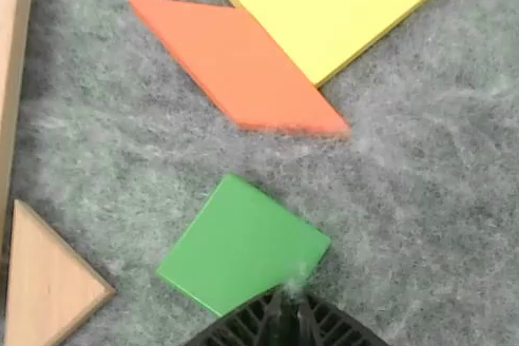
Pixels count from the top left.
[request] For a two-finger grasp, how wide is the green square seen at <245, 245>? Answer in a sentence.
[reply] A gripper closing on the green square seen at <245, 245> needs an opening of about 0.030 metres.
[request] depth from camera for the green square seen at <245, 245>
Answer in a sentence.
[reply] Looking through the camera, the green square seen at <245, 245> is about 0.132 metres away.
